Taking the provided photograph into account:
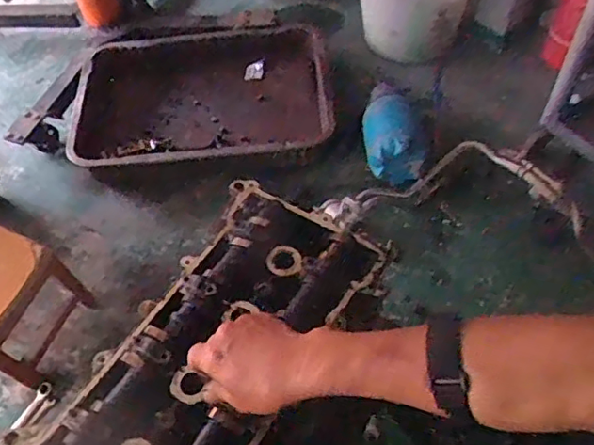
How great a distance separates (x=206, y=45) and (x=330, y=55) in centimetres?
34.0

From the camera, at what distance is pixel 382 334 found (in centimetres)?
44.4

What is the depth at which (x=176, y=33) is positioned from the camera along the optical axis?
1.57m

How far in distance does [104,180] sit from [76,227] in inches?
5.27

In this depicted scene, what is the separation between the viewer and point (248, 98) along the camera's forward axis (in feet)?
5.41

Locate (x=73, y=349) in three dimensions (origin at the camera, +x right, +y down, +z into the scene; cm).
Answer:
(-46.0, 26.2, 117.2)

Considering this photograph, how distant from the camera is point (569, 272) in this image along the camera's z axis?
120.8cm

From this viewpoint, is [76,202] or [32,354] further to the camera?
[76,202]

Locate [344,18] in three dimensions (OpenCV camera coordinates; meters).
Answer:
(0.143, -0.623, 1.780)

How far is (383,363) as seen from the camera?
422 millimetres

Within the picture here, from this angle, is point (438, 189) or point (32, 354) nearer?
point (32, 354)

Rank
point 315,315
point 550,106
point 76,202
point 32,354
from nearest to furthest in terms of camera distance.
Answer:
point 315,315, point 32,354, point 550,106, point 76,202

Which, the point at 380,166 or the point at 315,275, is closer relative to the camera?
the point at 315,275

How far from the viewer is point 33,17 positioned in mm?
1677

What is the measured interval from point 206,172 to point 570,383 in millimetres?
1158

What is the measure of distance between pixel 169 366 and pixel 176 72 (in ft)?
3.97

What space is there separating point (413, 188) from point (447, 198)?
3.05 inches

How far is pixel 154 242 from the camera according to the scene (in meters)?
1.31

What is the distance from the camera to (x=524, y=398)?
0.38m

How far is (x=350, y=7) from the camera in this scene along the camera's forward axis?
5.723 ft

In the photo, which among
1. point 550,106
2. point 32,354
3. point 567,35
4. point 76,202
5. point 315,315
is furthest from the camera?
point 567,35

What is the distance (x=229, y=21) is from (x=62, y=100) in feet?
1.60

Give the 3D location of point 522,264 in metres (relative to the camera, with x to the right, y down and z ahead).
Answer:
(0.487, 0.092, 1.246)
